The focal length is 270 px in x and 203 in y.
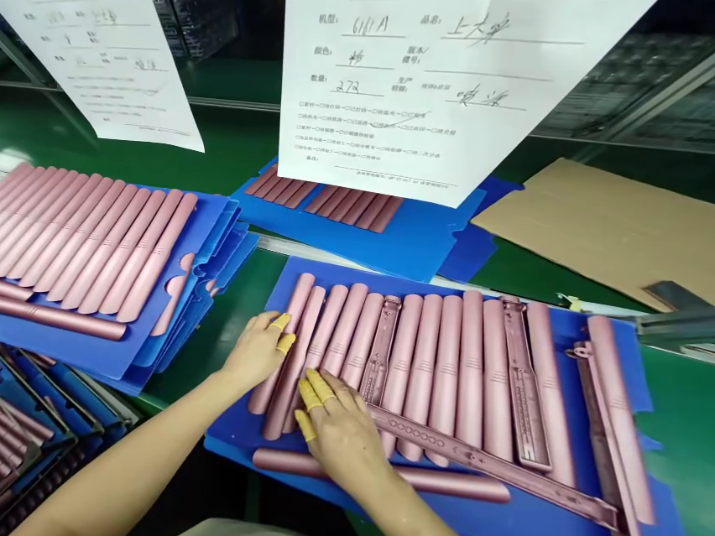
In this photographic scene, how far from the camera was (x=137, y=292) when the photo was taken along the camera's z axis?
0.960 feet

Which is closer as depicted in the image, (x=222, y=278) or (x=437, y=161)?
(x=437, y=161)

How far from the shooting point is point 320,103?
167 millimetres

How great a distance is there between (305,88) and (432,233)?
1.620 ft

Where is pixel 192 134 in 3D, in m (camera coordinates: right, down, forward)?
(-0.147, -0.164, 0.202)

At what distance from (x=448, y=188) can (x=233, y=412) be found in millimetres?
436

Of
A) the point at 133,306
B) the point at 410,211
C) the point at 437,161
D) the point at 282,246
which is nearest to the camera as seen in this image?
the point at 437,161

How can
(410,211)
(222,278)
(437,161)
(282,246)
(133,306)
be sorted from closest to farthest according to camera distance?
(437,161), (133,306), (222,278), (282,246), (410,211)

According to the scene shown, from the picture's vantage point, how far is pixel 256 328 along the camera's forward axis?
0.343 m

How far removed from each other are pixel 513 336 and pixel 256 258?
0.445 metres

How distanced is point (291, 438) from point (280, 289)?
0.858 ft

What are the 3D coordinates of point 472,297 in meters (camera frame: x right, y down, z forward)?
(0.158, 0.058, 0.489)

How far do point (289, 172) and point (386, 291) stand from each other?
1.040 ft

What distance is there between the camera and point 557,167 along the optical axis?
78.8 centimetres

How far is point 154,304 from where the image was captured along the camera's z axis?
11.70 inches

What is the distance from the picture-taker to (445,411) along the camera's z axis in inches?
16.19

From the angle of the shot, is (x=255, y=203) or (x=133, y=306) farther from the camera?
(x=255, y=203)

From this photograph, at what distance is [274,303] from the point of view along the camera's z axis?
423 mm

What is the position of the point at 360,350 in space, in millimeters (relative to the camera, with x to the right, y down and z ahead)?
(-3, 157, 416)

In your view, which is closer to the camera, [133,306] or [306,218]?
[133,306]

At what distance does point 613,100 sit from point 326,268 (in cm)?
83.5

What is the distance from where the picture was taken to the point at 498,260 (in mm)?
623

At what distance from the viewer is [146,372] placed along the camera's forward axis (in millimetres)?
301
